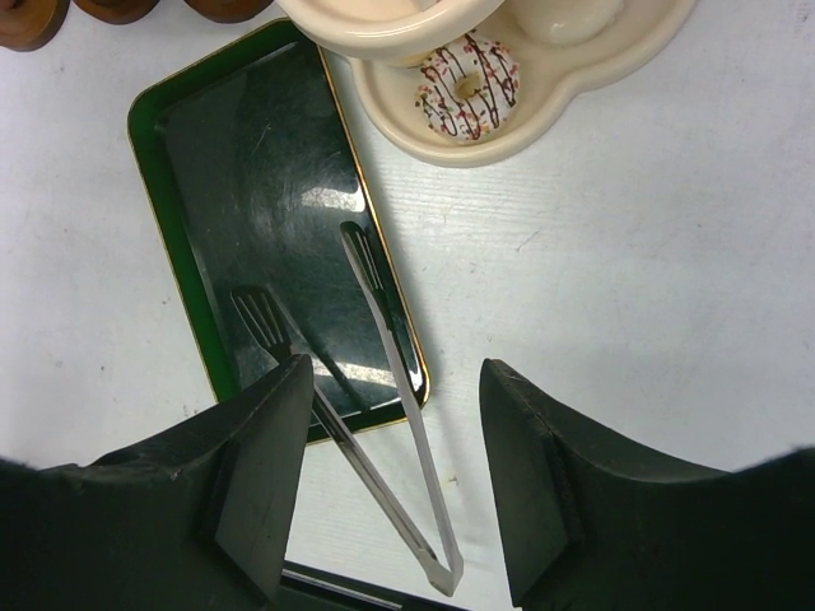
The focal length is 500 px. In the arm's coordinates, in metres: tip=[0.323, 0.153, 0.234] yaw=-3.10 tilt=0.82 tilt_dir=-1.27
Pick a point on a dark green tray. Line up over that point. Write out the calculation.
Dark green tray: at (245, 152)
Where the gripper would land: (483, 305)
Error right in the image ≈ -0.194 m
Error up in the image ≈ 0.121 m
Image right, in the arm's axes = (cos(yaw), sin(yaw)) = (cos(-3.10), sin(-3.10)) = (-0.999, -0.042)
Image up, in the arm's axes = (-sin(yaw), cos(yaw)) = (0.042, -0.999)
Move = error right · image right + error up · image up = -0.194 · (-0.999, -0.042) + 0.121 · (0.042, -0.999) = (0.199, -0.113) m
New position = tip + move = (0.323, 0.153) + (0.199, -0.113) = (0.522, 0.040) m
Distance to move = √(0.199² + (-0.113)²) = 0.229 m
Lined up to begin with (within 0.02 m)? 0.229 ≥ 0.02, so no
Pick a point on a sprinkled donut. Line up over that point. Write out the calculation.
Sprinkled donut: at (471, 77)
Where the gripper would land: (483, 305)
Error right in the image ≈ -0.006 m
Error up in the image ≈ 0.154 m
Image right, in the arm's axes = (cos(yaw), sin(yaw)) = (cos(-3.10), sin(-3.10)) = (-0.999, -0.042)
Image up, in the arm's axes = (-sin(yaw), cos(yaw)) = (0.042, -0.999)
Move = error right · image right + error up · image up = -0.006 · (-0.999, -0.042) + 0.154 · (0.042, -0.999) = (0.012, -0.154) m
New position = tip + move = (0.323, 0.153) + (0.012, -0.154) = (0.335, -0.001) m
Distance to move = √(0.012² + (-0.154)²) = 0.154 m
Lined up to begin with (within 0.02 m)? 0.154 ≥ 0.02, so no
